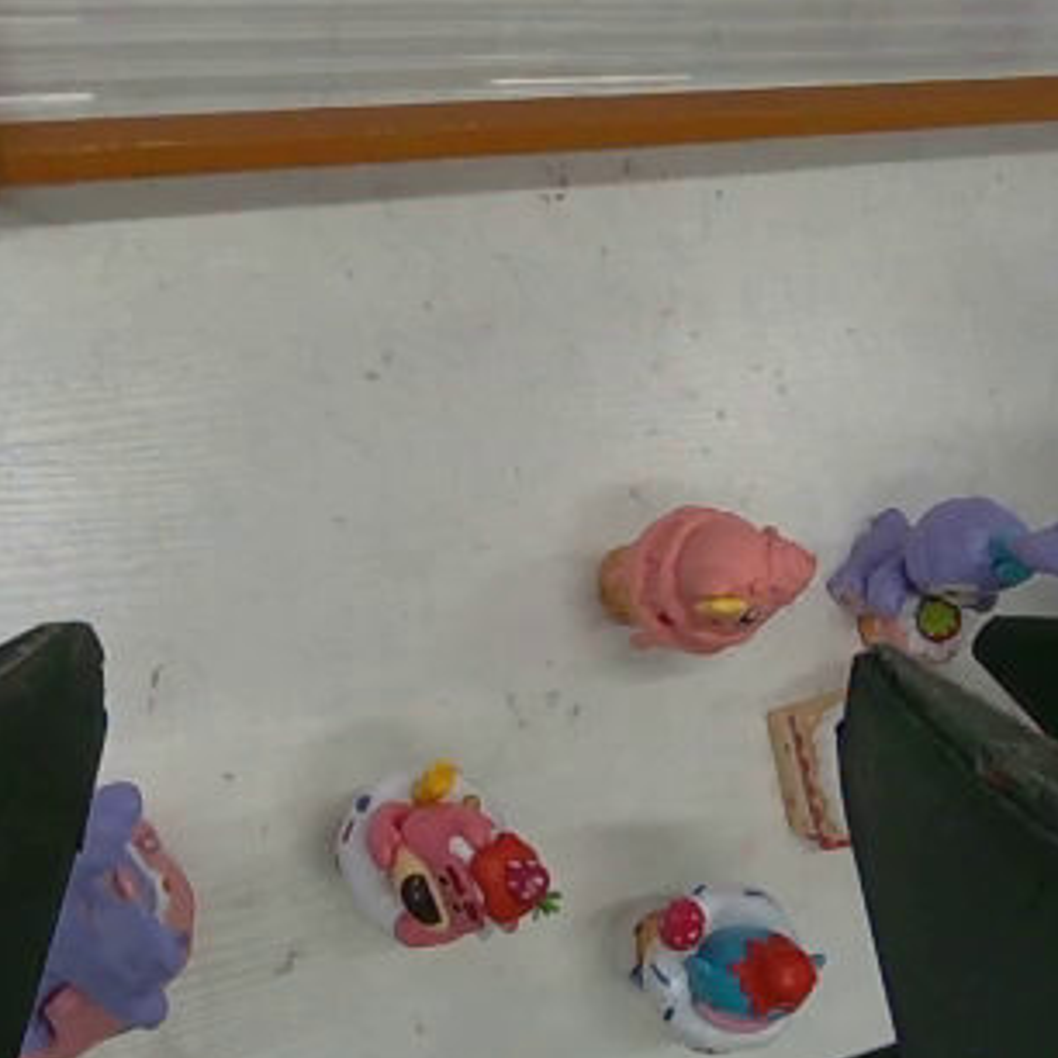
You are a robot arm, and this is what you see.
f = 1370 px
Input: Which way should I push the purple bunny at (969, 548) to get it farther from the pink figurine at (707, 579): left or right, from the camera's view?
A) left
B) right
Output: B
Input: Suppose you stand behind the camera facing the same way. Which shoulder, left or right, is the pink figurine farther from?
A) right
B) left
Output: B
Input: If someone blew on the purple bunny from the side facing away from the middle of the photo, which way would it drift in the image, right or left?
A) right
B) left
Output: B
